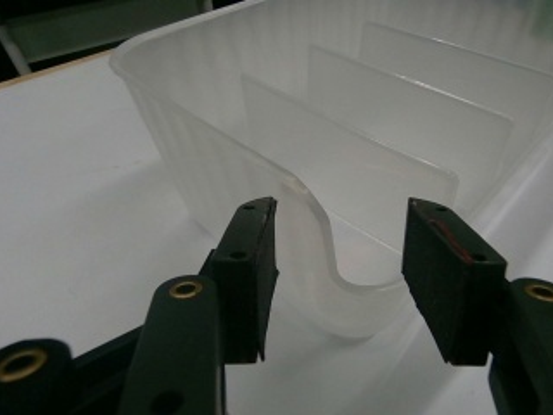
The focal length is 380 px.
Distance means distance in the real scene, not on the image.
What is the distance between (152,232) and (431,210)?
0.534 feet

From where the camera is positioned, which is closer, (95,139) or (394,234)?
(394,234)

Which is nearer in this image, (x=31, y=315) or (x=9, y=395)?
(x=9, y=395)

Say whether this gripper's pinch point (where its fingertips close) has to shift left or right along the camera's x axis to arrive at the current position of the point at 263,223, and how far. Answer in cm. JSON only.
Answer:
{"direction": "left", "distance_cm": 2.1}

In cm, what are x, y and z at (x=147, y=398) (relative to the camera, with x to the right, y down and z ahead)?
(-1.6, 2.4, 4.9)

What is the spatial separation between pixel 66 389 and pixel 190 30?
18.0cm

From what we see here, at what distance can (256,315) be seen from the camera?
0.245ft

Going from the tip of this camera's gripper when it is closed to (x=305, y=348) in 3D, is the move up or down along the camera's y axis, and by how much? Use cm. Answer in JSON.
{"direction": "down", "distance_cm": 5.3}

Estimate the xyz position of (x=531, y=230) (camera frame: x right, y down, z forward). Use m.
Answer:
(0.141, 0.013, 0.196)

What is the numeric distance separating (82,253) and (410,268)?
0.177 meters

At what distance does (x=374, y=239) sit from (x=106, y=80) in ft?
0.942

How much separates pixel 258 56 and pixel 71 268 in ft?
0.513

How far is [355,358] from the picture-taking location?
154 millimetres

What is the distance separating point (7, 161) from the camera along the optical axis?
26.8 centimetres

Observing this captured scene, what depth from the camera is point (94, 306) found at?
0.596 ft

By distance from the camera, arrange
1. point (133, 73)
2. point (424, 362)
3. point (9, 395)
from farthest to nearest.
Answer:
point (133, 73)
point (424, 362)
point (9, 395)

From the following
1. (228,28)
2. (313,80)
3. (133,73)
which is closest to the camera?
(133,73)

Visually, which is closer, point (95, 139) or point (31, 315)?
point (31, 315)

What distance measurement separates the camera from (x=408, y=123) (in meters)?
0.223

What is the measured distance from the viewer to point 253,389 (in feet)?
0.489

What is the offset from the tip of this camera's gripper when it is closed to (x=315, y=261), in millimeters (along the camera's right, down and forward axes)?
(-6, 9, 1)

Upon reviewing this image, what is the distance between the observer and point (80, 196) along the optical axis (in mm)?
238

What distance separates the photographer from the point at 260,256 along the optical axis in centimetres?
7.9

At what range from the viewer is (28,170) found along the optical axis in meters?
0.259

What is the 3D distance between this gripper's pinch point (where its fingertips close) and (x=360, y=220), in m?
0.097

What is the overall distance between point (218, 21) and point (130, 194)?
4.48 inches

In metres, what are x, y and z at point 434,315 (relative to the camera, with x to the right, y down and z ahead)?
(0.035, 0.024, 0.081)
